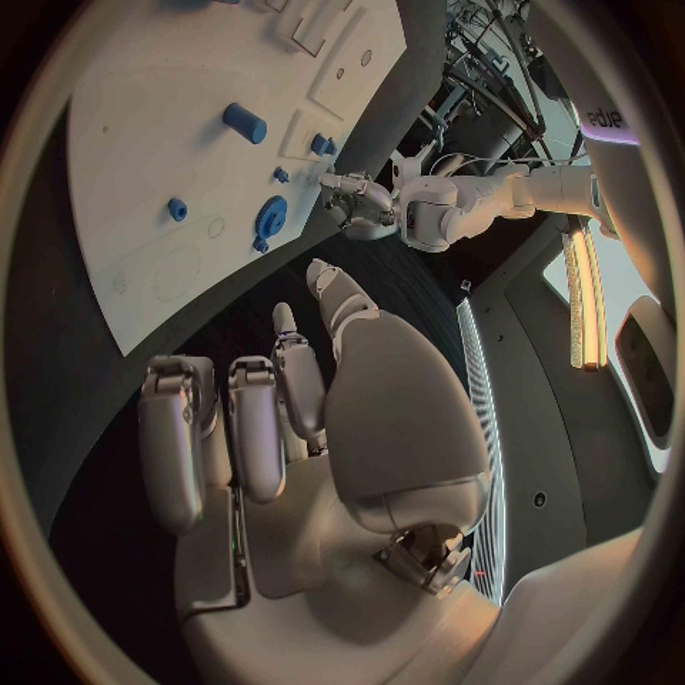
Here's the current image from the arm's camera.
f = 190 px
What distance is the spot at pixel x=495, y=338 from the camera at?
1.67 meters

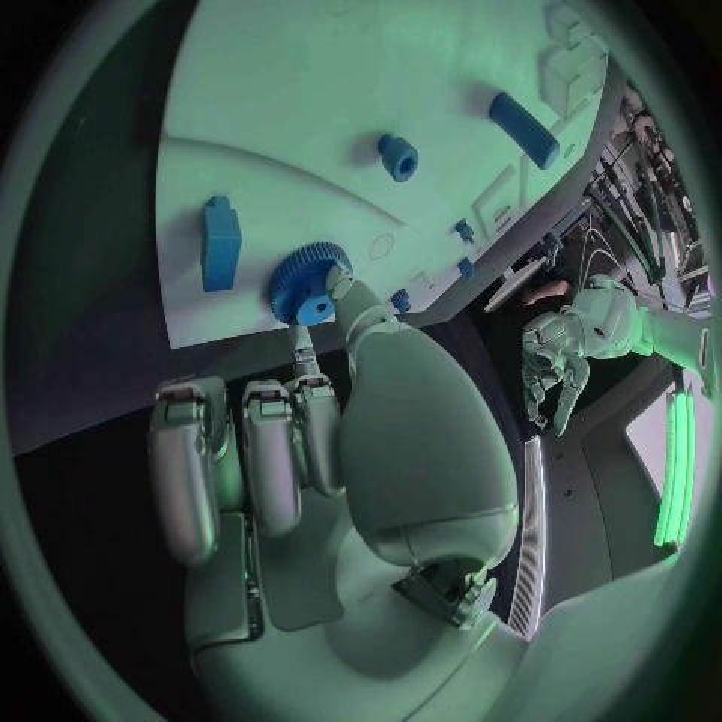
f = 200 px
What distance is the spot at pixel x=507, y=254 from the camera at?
0.39 meters

